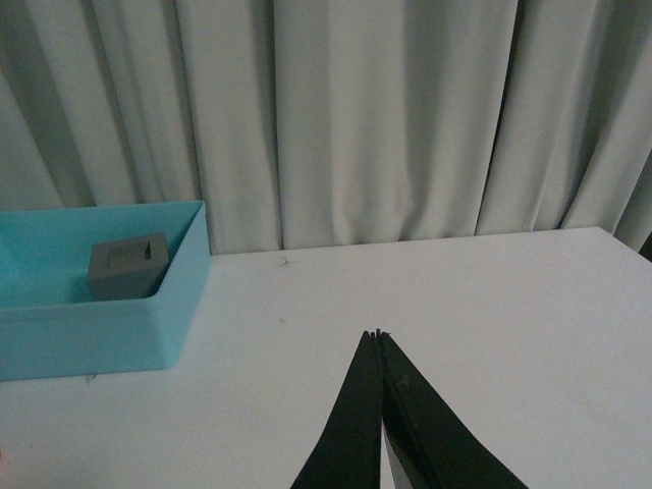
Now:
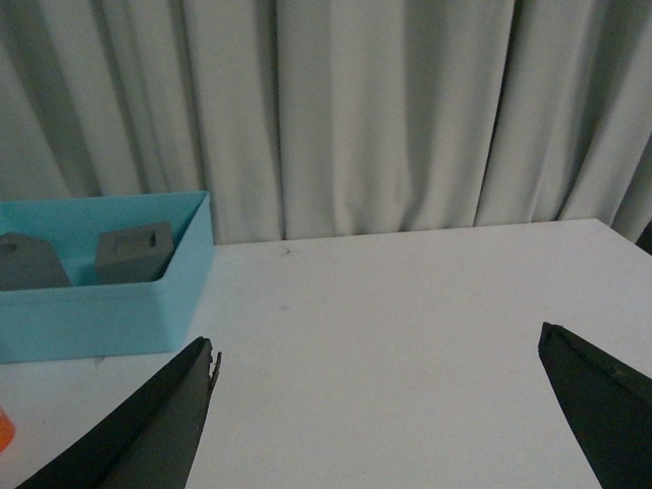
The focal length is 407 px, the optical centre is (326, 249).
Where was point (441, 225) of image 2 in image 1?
[442, 234]
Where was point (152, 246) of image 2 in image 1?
[147, 258]
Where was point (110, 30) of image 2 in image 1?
[103, 36]
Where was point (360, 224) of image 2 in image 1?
[359, 233]
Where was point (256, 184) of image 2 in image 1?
[253, 193]
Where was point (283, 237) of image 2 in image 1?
[281, 247]
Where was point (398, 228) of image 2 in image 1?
[399, 237]
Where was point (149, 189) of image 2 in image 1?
[143, 198]
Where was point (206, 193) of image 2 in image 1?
[201, 202]
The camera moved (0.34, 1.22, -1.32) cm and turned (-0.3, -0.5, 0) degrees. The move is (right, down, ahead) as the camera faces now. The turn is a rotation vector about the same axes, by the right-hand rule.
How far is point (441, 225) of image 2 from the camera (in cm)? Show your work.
Match in image 1: (442, 234)
Lens distortion: small
Without the rotation = (442, 234) rotated by (0.3, 0.5, 0) degrees = (446, 232)
Parallax in y = 232 - 225 = 7 px, too small to triangulate
Depth by eye: about 69.0 cm
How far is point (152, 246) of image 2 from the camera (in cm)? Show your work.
Match in image 1: (147, 258)
Lens distortion: small
Without the rotation = (147, 258) rotated by (0.3, 0.5, 0) degrees = (151, 256)
Parallax in y = 256 - 246 = 10 px
Pixels from centre = 256 - 249 = 7 px
Depth = (focal length * move down - pixels from centre * move ahead) / parallax = (407 * 1.22 - 7 * (-1.32)) / 10 = (496.54 - (-9.24)) / 10 = 505.78 / 10 = 50.6 cm
